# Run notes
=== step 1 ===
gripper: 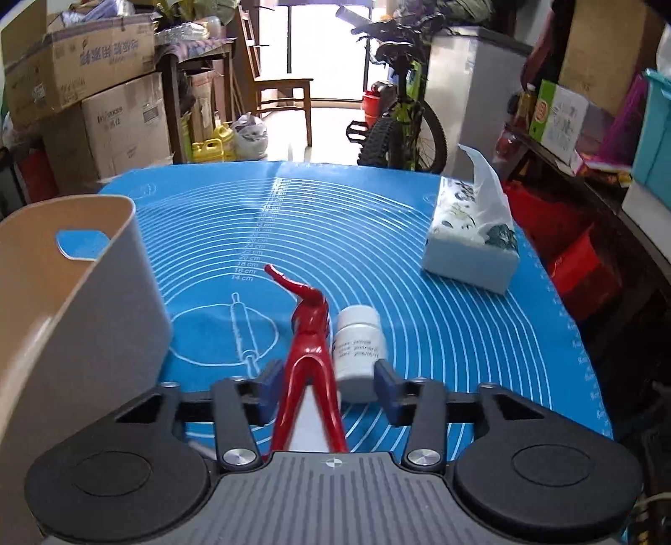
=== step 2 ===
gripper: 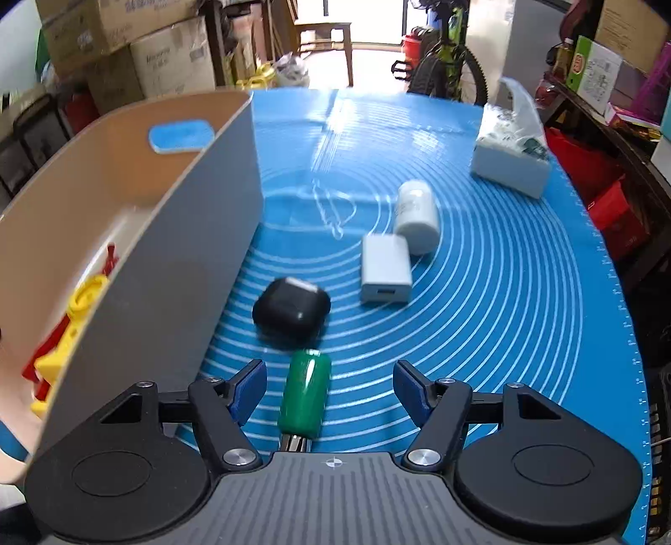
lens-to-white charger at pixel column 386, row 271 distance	22.4 cm
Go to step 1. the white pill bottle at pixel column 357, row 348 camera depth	20.2 cm
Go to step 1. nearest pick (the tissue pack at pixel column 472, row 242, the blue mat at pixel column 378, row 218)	The tissue pack
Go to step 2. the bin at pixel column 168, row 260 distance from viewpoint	14.0 cm
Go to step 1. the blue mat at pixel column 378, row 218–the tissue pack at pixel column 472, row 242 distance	13.9 cm
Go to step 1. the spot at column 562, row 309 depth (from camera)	28.2 cm
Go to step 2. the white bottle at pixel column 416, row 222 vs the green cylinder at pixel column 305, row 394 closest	The green cylinder
